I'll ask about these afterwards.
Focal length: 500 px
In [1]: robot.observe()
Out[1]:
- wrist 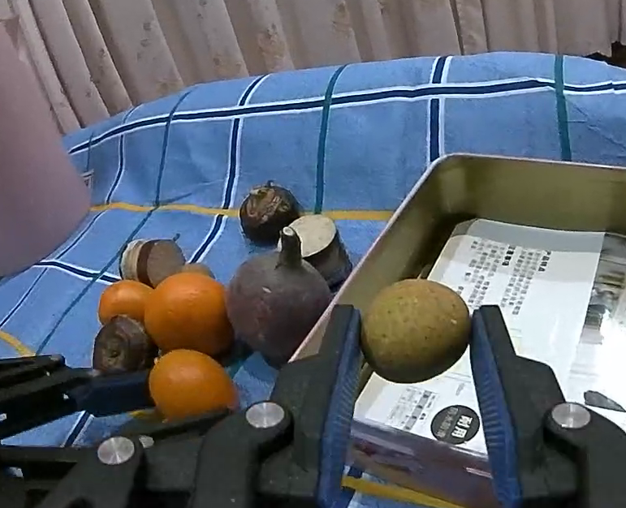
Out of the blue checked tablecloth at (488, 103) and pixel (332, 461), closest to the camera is pixel (332, 461).
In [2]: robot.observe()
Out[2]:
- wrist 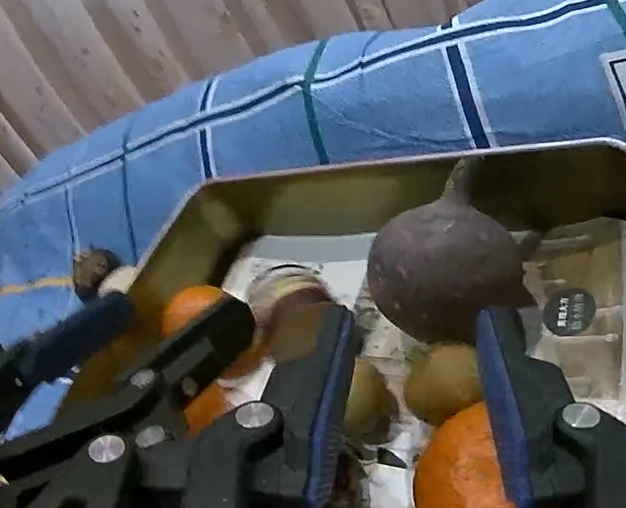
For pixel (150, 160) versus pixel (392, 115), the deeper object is pixel (150, 160).
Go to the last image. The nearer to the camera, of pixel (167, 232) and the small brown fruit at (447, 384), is the small brown fruit at (447, 384).
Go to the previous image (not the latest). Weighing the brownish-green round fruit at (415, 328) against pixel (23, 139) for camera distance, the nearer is the brownish-green round fruit at (415, 328).
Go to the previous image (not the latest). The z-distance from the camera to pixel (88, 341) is 29.5 cm.
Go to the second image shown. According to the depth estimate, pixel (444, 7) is 155.9 cm from the camera.
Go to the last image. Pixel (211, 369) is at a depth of 13.7 cm.
